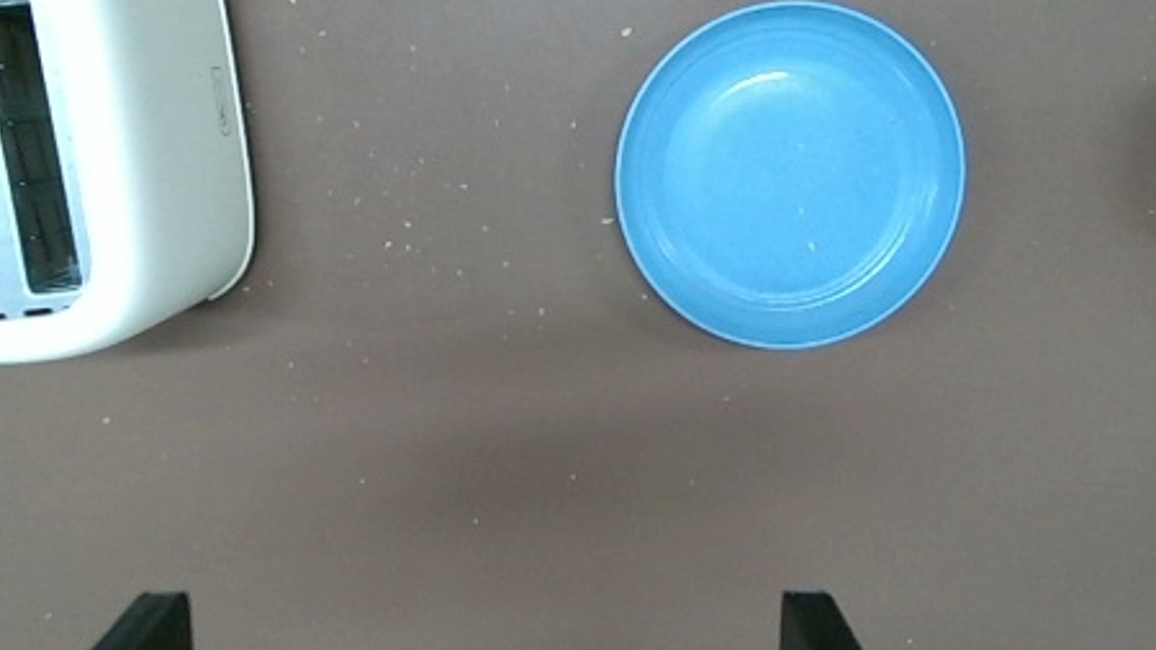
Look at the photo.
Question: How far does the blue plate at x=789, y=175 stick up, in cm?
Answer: 1.9

